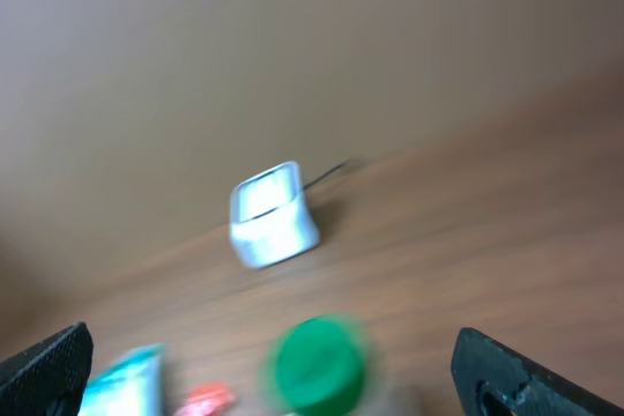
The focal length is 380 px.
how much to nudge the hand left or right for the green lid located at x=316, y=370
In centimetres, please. right 2.4 cm
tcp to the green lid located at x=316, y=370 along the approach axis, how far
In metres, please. 0.084 m
